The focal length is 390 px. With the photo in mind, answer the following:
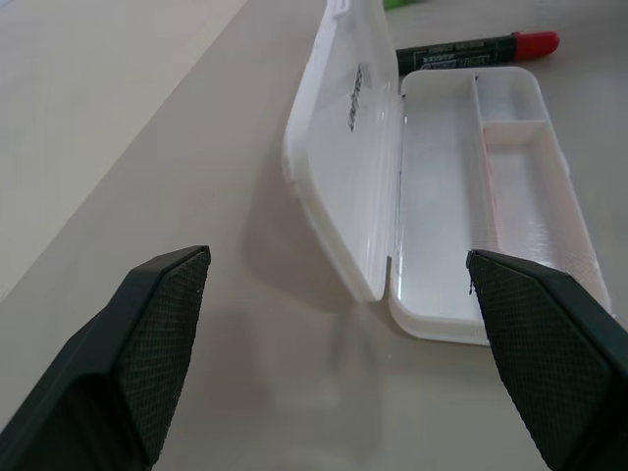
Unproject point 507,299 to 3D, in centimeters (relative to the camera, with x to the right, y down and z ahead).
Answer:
(4.2, 1.3, 8.3)

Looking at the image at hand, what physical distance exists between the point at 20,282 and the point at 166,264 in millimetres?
220

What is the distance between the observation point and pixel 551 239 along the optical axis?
6.94 inches

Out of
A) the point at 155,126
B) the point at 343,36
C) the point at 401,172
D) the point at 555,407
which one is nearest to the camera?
the point at 555,407

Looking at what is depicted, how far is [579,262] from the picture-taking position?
0.167m

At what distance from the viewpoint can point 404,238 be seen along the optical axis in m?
0.187

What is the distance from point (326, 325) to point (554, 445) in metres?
0.113

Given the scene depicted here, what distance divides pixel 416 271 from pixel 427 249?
0.55 inches

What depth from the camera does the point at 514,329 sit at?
0.261 ft

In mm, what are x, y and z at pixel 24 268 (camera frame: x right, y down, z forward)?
(-185, 20, 245)

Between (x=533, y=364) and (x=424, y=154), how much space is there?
0.168m

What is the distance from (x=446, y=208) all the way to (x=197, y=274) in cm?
14.5

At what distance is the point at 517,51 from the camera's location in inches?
10.40

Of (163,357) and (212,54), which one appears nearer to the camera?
(163,357)

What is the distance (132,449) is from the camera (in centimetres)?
6.3

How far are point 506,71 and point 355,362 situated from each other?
21.4 cm

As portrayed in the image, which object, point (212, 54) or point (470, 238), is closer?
point (470, 238)

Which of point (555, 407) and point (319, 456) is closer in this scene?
point (555, 407)

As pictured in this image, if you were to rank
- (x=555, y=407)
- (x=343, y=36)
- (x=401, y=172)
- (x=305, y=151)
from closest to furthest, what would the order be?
(x=555, y=407), (x=305, y=151), (x=343, y=36), (x=401, y=172)

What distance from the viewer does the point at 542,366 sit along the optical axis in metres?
0.070

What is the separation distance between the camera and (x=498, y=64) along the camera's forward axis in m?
0.273

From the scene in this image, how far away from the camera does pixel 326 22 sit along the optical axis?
147 mm

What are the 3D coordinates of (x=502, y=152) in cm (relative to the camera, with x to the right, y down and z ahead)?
(10.8, -4.8, 21.9)
